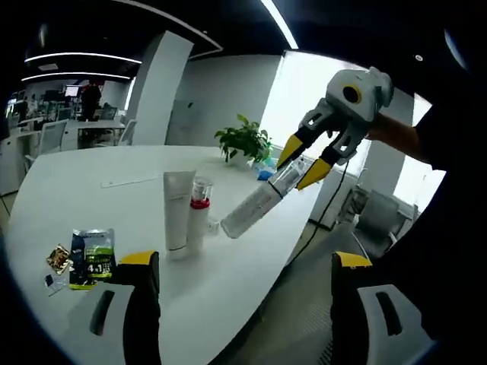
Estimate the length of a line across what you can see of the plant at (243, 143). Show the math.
Actual span ≈ 32.2 cm
Edge pixels: (229, 127), (259, 161)
Span in pixels = √((259 - 229)² + (161 - 127)²) = 45 px
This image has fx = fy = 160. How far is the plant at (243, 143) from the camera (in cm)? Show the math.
Depth = focal length · actual span / span in pixels = 160 · 32.2 / 45 = 114.5 cm
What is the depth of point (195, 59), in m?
3.172
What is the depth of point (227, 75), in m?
2.800
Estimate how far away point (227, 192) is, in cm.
67.4
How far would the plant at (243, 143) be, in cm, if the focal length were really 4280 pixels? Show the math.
Depth = focal length · actual span / span in pixels = 4280 · 32.2 / 45 = 3062.6 cm
